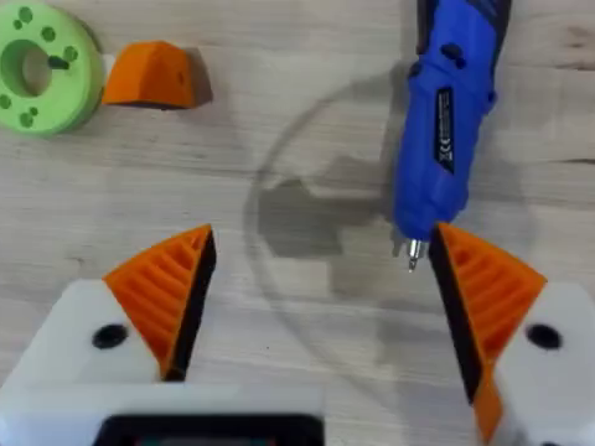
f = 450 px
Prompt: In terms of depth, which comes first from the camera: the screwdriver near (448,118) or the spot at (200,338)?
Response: Looking at the screwdriver near (448,118) and the spot at (200,338), what sits nearer the lens is the screwdriver near (448,118).

